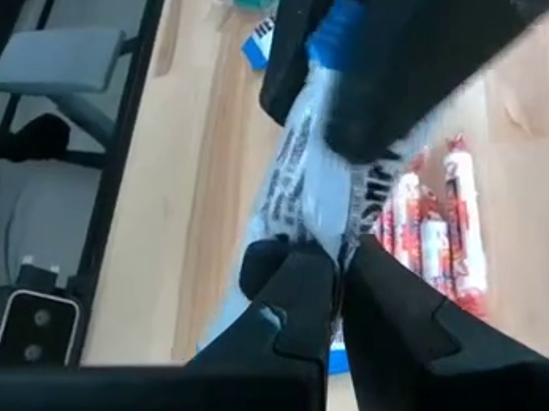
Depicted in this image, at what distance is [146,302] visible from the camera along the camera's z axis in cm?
29.4

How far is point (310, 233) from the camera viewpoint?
0.097 meters

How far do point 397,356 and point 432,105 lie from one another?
0.125ft

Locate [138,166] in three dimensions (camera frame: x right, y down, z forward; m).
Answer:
(-0.088, -0.026, 0.339)

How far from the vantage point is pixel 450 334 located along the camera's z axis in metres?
0.065

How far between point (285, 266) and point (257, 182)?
0.201 metres

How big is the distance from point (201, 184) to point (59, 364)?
124 mm

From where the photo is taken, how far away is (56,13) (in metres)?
2.266

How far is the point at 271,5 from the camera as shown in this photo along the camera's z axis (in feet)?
1.077

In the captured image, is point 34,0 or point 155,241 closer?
point 155,241

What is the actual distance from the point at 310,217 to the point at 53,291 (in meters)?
0.240

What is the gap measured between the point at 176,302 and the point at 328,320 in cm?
22.5

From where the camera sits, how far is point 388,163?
0.296 ft

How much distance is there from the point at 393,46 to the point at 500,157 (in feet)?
0.570

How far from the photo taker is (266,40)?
31.2 cm

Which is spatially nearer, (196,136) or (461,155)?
(461,155)

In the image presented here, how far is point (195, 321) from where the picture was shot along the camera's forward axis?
10.75 inches

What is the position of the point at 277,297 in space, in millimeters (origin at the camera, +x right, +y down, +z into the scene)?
(1, 13, 75)

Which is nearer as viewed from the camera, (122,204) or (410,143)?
(410,143)

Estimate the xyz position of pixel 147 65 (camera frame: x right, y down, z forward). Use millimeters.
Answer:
(-92, -103, 376)

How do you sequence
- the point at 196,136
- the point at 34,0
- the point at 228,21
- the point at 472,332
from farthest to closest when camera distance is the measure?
the point at 34,0 → the point at 228,21 → the point at 196,136 → the point at 472,332

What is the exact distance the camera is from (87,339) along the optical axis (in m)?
0.305

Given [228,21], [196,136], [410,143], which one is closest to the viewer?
[410,143]
